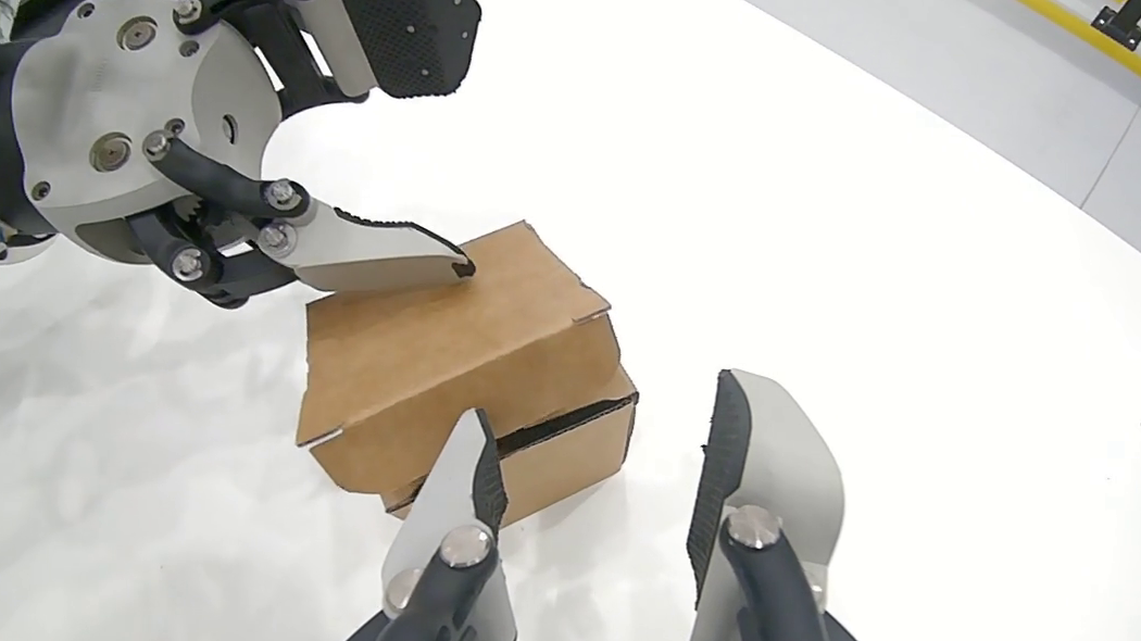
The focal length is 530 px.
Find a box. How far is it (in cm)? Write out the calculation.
Location: (519, 342)
Edge pixels: (311, 451), (614, 334)
Apparent size = sqrt((614 - 311)^2 + (451 - 334)^2) = 325 px
Physical size ≈ 8.4 cm
Distance = focal length * physical size / apparent size = 530 * 8.4 / 325 = 13.7 cm
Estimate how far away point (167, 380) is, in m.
0.254
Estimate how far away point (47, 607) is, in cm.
21.8
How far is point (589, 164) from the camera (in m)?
0.306
